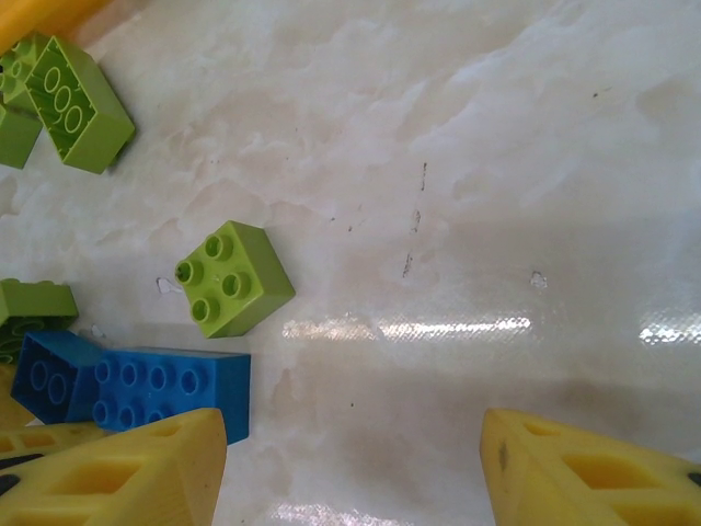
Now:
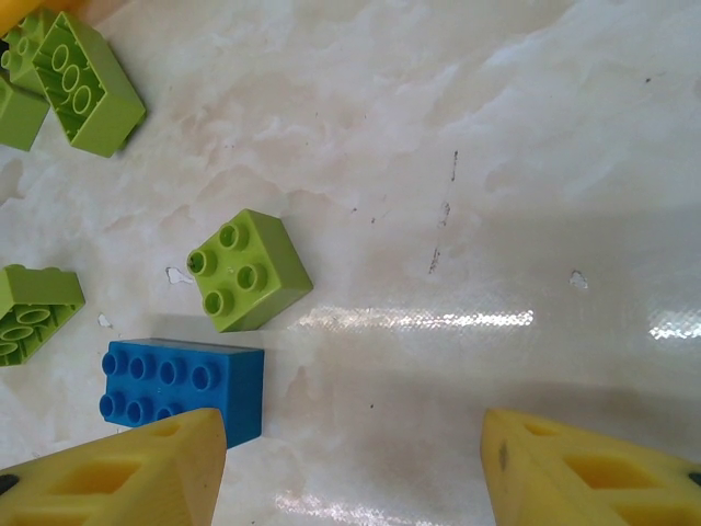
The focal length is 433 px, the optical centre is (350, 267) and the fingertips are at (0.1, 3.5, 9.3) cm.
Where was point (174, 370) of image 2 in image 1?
[164, 375]
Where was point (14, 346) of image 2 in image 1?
[10, 358]
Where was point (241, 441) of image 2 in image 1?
[229, 441]
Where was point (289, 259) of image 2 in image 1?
[272, 267]
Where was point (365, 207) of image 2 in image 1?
[342, 216]
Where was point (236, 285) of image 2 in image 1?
[221, 293]
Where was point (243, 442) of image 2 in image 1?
[231, 443]
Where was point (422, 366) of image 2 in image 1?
[398, 365]
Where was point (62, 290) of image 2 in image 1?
[56, 302]
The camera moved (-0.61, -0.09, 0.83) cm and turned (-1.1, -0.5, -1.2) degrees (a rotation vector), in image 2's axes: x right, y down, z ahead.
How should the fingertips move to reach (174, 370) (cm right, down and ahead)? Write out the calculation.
In image 1: (164, 375)
Lens distortion: small
Without the rotation = (164, 375) rotated by (1.1, 0.5, 1.2) degrees = (167, 362)
Parallax in y = 362 - 370 = -8 px, too small to triangulate
Estimated depth: about 14.9 cm
Right of the camera = (x - centre x) * depth / focal length = (174 - 350) * 14.9 / 433 = -6.1 cm
Down from the camera = (y - centre y) * depth / focal length = (370 - 267) * 14.9 / 433 = 3.5 cm
From the fingertips = (right, down, depth) - fingertips = (-6.1, 3.5, 14.9) - (0.1, 3.5, 9.3) = (-6.2, 0.0, 5.6) cm
Between the fingers? no
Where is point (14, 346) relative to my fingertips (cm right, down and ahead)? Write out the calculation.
In image 1: (10, 358)
Lens distortion: small
Without the rotation = (10, 358) rotated by (1.1, 0.5, 1.2) degrees = (16, 342)
Parallax in y = 342 - 346 = -4 px, too small to triangulate
Estimated depth: about 21.9 cm
Right of the camera: about -17.3 cm
Down from the camera: about 4.1 cm
From the fingertips = (right, down, depth) - fingertips = (-17.3, 4.1, 21.9) - (0.1, 3.5, 9.3) = (-17.4, 0.6, 12.6) cm
Between the fingers? no
